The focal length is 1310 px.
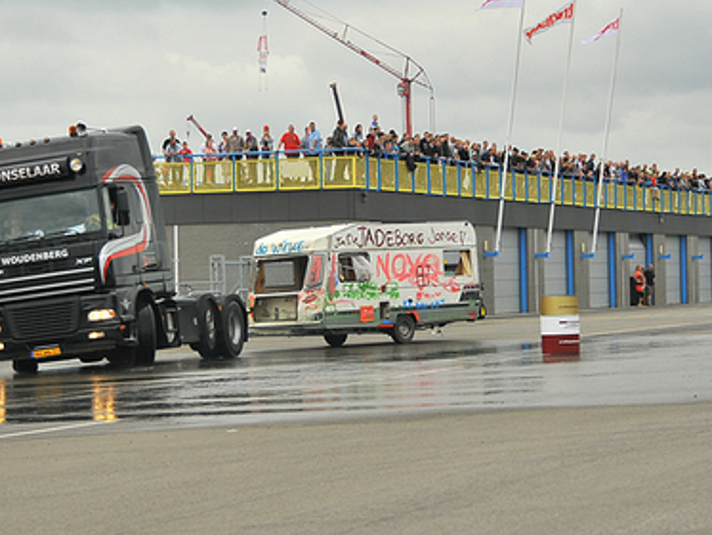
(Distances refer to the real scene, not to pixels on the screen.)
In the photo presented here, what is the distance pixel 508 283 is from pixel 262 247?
2361 cm

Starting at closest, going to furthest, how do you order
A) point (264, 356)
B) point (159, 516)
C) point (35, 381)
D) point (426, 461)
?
point (159, 516), point (426, 461), point (35, 381), point (264, 356)

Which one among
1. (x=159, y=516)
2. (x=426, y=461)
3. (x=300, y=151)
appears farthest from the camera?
(x=300, y=151)

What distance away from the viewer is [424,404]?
13379 millimetres

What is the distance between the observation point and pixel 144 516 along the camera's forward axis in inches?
290

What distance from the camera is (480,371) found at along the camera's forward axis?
18109 millimetres

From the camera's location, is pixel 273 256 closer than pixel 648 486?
No

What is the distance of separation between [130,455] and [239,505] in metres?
2.56

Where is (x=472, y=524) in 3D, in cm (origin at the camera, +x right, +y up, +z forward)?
(60, -133, 686)

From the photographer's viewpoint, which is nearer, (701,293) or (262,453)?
(262,453)

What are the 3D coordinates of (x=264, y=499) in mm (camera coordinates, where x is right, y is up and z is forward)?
(-543, -1373, 7780)

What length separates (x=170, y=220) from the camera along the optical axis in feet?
145

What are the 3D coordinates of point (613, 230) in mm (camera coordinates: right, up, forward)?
(11582, 1679, 59288)

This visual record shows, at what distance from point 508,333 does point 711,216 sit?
4084 centimetres

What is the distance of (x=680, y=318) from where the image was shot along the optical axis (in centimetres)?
3941

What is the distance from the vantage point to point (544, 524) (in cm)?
681

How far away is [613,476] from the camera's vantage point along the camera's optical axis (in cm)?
823

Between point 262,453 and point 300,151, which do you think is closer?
point 262,453

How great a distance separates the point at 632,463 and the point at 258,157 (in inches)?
1397

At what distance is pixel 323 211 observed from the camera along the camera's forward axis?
43145 mm

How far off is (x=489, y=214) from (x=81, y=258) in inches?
1213

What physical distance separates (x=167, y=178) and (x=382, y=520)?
3802 cm

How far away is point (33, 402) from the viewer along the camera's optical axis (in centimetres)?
1576
